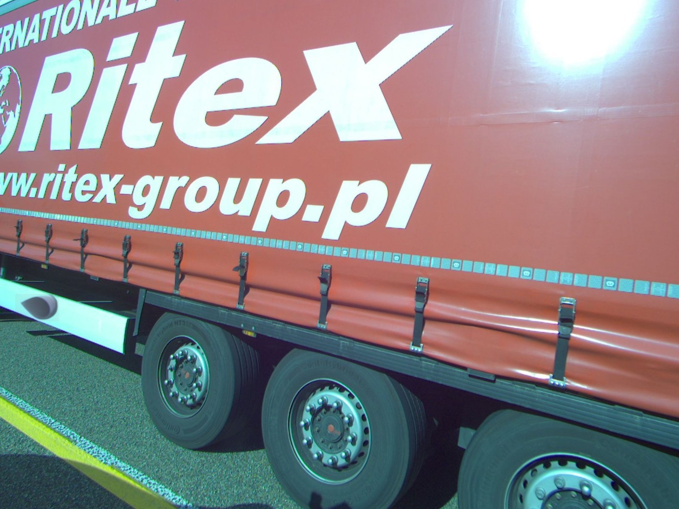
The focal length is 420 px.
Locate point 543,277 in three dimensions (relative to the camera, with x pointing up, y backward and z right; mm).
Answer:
(-120, -2288, 1120)

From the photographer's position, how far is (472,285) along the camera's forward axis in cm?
243

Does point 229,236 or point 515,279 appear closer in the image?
point 515,279

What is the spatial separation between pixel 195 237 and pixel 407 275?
1.49 m

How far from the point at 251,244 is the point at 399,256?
1.01 metres

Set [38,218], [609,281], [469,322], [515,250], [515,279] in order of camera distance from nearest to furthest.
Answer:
1. [609,281]
2. [515,279]
3. [515,250]
4. [469,322]
5. [38,218]

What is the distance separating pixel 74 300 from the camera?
7244 millimetres

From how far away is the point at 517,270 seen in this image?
234 centimetres

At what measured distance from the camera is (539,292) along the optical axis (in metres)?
2.21

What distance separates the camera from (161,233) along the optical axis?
322 cm

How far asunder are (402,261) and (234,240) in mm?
1171

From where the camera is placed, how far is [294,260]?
3.02 m

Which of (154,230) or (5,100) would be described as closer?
(154,230)

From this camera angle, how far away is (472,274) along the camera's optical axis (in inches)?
79.8

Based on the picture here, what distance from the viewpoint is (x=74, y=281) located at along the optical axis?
4573 millimetres

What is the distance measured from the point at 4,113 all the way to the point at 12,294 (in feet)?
6.50

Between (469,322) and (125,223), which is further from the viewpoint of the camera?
(125,223)

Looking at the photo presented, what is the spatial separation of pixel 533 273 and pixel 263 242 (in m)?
1.89

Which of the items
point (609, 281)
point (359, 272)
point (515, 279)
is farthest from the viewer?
point (359, 272)

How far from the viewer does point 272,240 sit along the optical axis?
257 centimetres

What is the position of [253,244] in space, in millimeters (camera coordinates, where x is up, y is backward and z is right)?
(60, -2660, -546)

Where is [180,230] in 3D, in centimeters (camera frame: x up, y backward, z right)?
(17, -308, -117)

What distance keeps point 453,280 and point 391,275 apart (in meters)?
0.43
